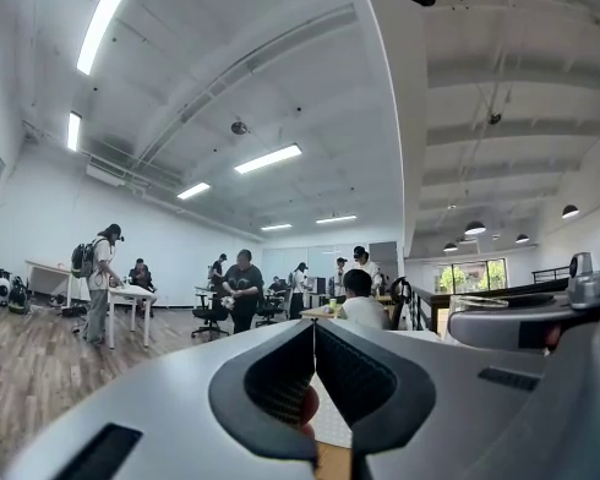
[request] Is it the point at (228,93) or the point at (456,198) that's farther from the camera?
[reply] The point at (456,198) lies farther out.
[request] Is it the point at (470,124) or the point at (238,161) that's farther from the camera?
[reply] The point at (238,161) lies farther out.
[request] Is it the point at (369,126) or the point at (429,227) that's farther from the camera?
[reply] The point at (429,227) lies farther out.
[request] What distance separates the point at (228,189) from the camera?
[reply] Its depth is about 5.24 m.
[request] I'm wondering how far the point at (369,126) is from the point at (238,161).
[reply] About 2.89 m apart.
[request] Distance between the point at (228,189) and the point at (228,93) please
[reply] About 3.27 m.
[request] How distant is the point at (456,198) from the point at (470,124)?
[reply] Around 3.09 m, point to point.
